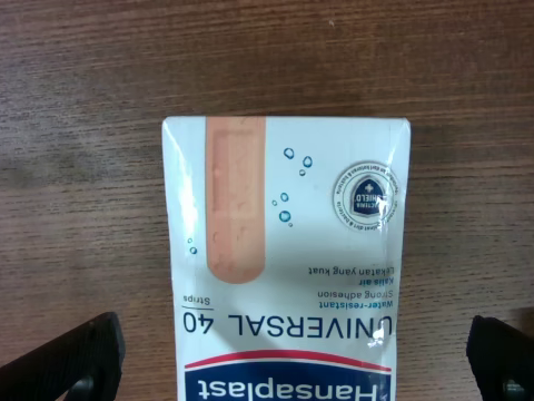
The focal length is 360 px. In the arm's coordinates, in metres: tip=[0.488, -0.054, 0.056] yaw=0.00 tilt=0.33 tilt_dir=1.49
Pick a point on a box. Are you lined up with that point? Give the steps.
Box: pixel (285, 245)
Where the gripper would land: (302, 297)
Gap right in the picture ≈ -0.006 m
Gap up in the picture ≈ 0.017 m
Picture right, in the arm's axes = (cos(yaw), sin(yaw)) = (cos(0.00), sin(0.00)) = (1.000, 0.000)
Picture up, in the arm's axes = (-sin(yaw), cos(yaw)) = (0.000, 1.000)
Move = gap right × picture right + gap up × picture up = -0.006 × (1.000, 0.000) + 0.017 × (0.000, 1.000) = (-0.006, 0.017) m
Goal = tip + move = (0.488, -0.054) + (-0.006, 0.017) = (0.482, -0.037) m
Distance to move = √((-0.006)² + 0.017²) = 0.018 m
Lined up (within 0.02 m)? 0.018 < 0.02, so yes
